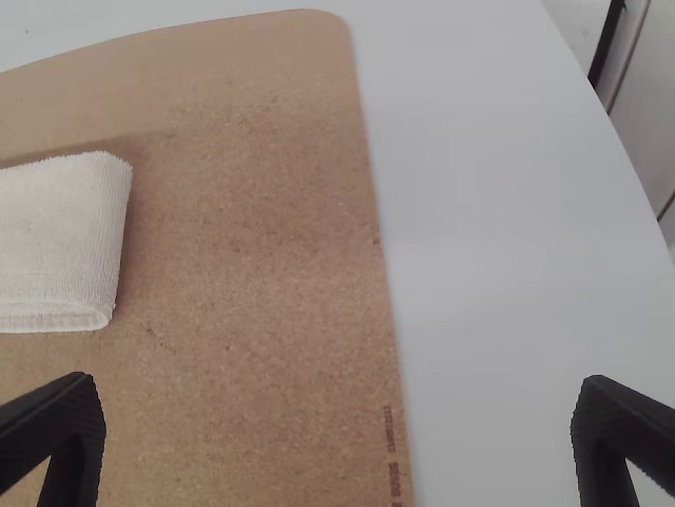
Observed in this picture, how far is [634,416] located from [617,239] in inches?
10.82

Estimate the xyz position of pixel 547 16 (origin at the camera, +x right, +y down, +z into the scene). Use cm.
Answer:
(17.6, -21.7, 43.2)

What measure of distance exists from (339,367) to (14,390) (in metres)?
0.193

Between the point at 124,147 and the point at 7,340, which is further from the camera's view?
the point at 124,147

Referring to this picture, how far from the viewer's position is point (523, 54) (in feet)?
1.321

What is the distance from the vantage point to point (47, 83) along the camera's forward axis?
0.413 metres

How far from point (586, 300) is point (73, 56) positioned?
1.470ft

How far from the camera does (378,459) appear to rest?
0.261 meters

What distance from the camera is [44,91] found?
407mm

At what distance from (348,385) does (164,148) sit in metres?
0.200

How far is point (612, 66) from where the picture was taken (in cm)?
81.2

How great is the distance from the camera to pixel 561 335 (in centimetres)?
29.0

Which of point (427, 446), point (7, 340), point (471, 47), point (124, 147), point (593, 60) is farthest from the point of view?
point (593, 60)

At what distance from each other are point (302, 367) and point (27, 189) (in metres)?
0.216

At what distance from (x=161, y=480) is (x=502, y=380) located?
0.178m

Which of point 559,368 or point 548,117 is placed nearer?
point 559,368

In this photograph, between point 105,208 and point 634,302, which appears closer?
point 634,302

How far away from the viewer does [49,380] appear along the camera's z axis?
283 millimetres

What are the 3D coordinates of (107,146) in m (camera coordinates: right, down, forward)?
(-0.166, -0.084, 0.367)

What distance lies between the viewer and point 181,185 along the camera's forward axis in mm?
346

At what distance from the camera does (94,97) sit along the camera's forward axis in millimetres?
396

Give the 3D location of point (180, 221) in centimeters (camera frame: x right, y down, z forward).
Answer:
(-9.7, -2.7, 33.2)

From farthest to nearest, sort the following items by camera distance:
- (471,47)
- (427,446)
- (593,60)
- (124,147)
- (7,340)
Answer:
1. (593,60)
2. (471,47)
3. (124,147)
4. (7,340)
5. (427,446)
